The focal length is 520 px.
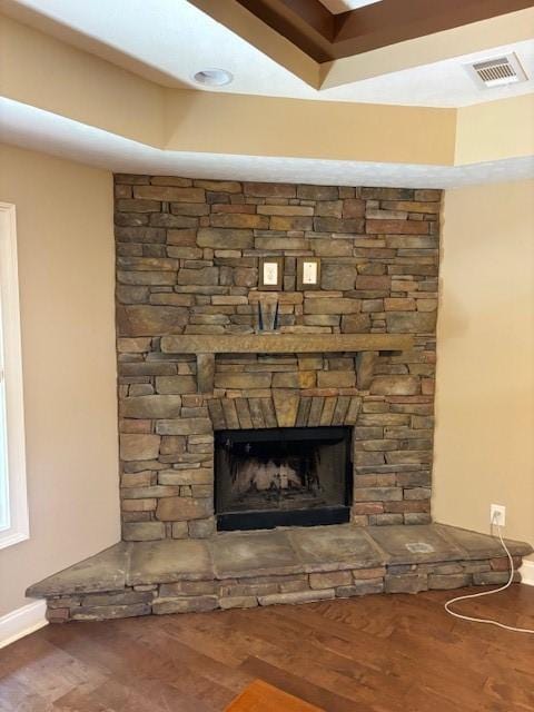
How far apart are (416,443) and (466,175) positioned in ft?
5.00

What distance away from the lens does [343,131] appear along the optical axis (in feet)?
7.75

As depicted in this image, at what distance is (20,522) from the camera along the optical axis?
2.41 meters

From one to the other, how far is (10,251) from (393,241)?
1981 mm

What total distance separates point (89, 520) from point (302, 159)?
210 cm

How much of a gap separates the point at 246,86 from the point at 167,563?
2.26m

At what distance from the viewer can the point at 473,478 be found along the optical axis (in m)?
3.04

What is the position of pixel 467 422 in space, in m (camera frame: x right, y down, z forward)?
(1.17, 0.39, 3.04)

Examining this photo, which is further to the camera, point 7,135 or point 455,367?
point 455,367

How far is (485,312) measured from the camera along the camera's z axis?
2.95 metres

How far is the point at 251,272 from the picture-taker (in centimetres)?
287

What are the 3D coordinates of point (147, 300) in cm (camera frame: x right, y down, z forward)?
(-64, -29, 278)

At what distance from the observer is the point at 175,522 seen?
2914mm

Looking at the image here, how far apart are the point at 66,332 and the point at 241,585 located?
5.01 ft

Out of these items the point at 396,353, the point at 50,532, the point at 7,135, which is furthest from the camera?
the point at 396,353

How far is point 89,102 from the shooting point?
1.95 m

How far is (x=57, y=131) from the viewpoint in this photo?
204 cm

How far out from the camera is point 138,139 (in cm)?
215

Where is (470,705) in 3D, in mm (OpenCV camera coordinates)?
(774, 1333, 1988)

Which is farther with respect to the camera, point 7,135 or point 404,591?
point 404,591

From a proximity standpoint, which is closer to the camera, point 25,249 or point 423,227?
point 25,249

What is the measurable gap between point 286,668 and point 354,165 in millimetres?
2249

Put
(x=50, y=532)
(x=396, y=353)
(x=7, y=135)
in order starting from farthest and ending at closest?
(x=396, y=353) → (x=50, y=532) → (x=7, y=135)
